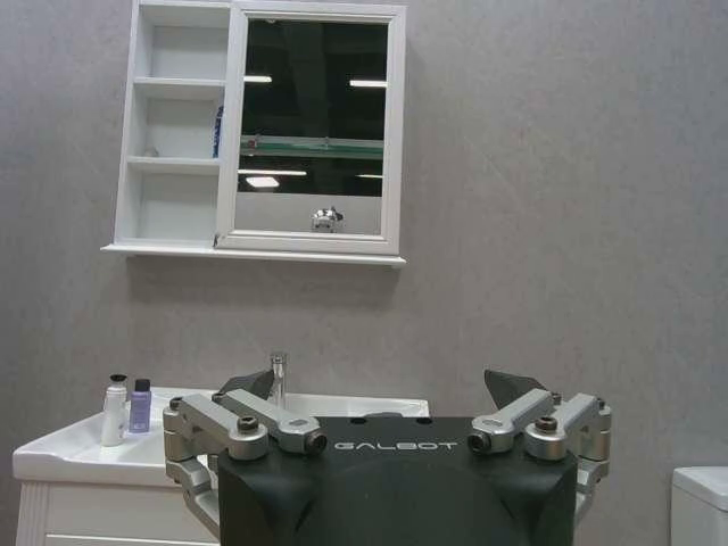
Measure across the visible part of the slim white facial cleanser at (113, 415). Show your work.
Physical size ≈ 15.0 cm
Edge pixels: (111, 444), (117, 374)
Size in pixels = √((117 − 111)² + (444 − 374)²) = 70 px
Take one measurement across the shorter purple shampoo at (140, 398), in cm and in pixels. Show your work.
Physical size ≈ 12.0 cm
Edge pixels: (139, 433), (141, 379)
Size in pixels = √((141 − 139)² + (433 − 379)²) = 54 px
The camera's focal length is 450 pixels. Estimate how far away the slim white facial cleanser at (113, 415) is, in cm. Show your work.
Depth = focal length × physical size ÷ size in pixels = 450 × 15.0 ÷ 70 = 96.4 cm
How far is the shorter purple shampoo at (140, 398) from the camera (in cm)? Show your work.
Depth = focal length × physical size ÷ size in pixels = 450 × 12.0 ÷ 54 = 100.0 cm
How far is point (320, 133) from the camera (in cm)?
116.8
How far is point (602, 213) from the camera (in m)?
1.201
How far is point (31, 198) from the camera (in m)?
1.240
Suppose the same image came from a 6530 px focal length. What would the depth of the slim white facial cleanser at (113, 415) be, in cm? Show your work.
Depth = focal length × physical size ÷ size in pixels = 6530 × 15.0 ÷ 70 = 1399.3 cm
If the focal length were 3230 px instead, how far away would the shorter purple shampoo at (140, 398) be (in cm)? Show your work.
Depth = focal length × physical size ÷ size in pixels = 3230 × 12.0 ÷ 54 = 717.8 cm
